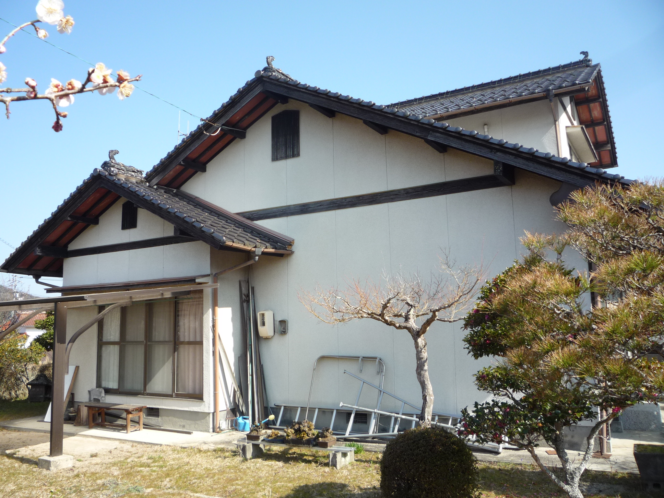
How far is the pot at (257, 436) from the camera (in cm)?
765.8
